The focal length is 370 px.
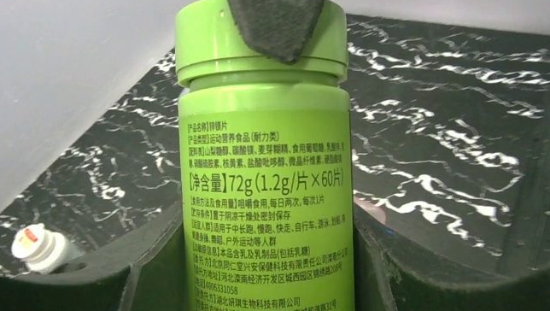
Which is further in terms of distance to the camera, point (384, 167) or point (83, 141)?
point (83, 141)

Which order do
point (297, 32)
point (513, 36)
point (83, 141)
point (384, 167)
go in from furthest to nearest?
point (83, 141) > point (513, 36) > point (384, 167) > point (297, 32)

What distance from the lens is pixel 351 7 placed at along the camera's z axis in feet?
2.467

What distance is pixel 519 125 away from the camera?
1.596ft

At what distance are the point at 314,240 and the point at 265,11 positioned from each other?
5.3 centimetres

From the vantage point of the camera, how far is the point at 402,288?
0.067m

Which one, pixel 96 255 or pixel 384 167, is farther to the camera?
pixel 384 167

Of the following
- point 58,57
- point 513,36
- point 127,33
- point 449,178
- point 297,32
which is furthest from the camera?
point 127,33

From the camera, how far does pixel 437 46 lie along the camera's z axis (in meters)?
0.621

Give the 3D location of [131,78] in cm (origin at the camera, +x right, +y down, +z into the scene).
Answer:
(-30.0, -16.2, 77.2)

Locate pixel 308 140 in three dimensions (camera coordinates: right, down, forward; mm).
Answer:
(8, -4, 88)

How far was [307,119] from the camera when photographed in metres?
0.087

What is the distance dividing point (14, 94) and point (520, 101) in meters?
0.778

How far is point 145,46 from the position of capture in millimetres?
787

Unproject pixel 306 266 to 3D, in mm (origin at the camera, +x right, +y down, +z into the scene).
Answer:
(7, 26, 88)

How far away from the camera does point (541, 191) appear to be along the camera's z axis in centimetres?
42.5

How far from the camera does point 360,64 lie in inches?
25.16

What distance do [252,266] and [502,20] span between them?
70.5cm

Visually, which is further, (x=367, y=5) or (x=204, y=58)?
(x=367, y=5)

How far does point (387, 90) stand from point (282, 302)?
546mm

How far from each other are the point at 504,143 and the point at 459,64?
0.555 feet

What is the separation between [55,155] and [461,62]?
0.727 m

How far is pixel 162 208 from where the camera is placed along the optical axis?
54.5cm
